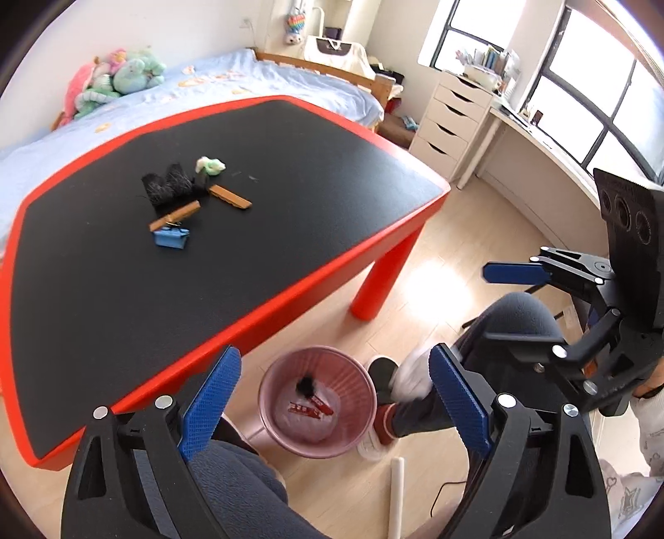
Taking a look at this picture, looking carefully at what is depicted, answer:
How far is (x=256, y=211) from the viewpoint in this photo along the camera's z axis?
25.8 centimetres

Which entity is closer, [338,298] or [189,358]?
[189,358]

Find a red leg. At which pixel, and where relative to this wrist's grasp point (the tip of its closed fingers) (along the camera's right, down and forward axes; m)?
(384,278), offset (0.117, -0.041, 0.469)

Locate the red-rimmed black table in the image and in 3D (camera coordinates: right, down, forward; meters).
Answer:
(291,286), at (-0.037, 0.005, 0.215)

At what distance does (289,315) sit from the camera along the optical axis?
225mm

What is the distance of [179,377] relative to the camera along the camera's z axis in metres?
0.155

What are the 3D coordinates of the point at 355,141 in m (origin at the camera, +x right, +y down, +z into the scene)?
(0.036, -0.253, 0.413)

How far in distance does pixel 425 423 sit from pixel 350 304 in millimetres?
455

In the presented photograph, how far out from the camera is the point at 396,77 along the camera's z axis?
1.599m

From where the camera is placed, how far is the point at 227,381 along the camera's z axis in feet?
0.318

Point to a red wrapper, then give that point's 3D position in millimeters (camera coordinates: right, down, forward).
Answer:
(311,411), at (-55, 309, 550)

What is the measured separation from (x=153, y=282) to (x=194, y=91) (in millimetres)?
973

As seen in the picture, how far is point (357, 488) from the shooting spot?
471 millimetres

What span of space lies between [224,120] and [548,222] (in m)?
2.175

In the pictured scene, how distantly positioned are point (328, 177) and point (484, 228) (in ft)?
4.162

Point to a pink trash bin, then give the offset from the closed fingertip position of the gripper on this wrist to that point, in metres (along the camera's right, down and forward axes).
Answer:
[365,427], offset (0.053, 0.220, 0.258)

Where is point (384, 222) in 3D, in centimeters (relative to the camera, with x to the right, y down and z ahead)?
(5.7, -6.8, 28.9)

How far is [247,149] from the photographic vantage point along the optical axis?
0.331 metres

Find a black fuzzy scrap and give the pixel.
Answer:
(306, 386)

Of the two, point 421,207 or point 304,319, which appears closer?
point 421,207

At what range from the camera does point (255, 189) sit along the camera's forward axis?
279 mm

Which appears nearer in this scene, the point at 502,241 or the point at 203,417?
the point at 203,417

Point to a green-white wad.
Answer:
(211, 165)
